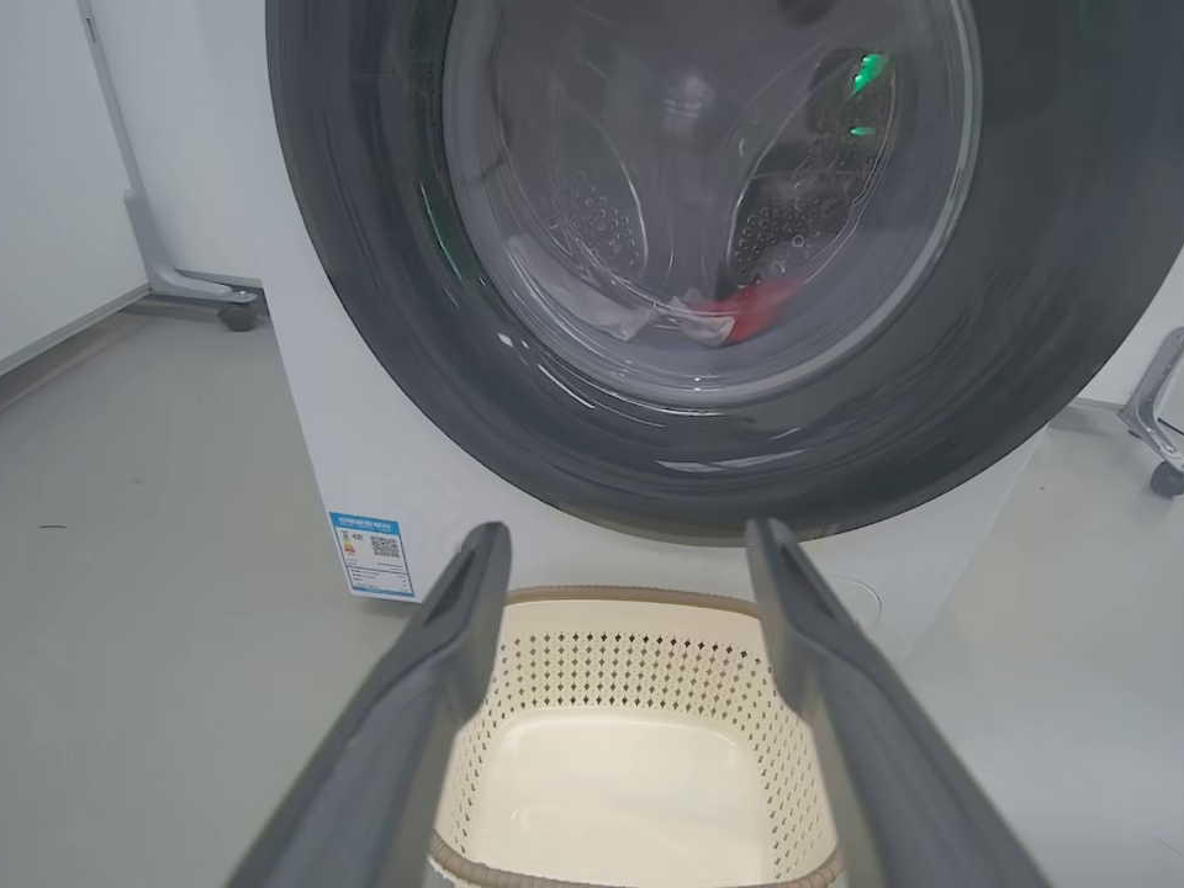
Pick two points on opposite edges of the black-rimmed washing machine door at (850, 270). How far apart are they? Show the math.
Real size: about 38.5 cm
Edge pixels: (323, 270), (1168, 270)
Size in pixels = 1168 - 323 = 845 px
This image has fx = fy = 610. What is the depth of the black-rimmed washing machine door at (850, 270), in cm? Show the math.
Depth = focal length * real size / size in pixels = 610 * 38.5 / 845 = 27.8 cm
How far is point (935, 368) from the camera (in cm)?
33.3
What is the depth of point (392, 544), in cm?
48.5
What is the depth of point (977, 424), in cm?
31.5
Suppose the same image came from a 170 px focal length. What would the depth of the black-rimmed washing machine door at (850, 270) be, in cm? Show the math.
Depth = focal length * real size / size in pixels = 170 * 38.5 / 845 = 7.7 cm
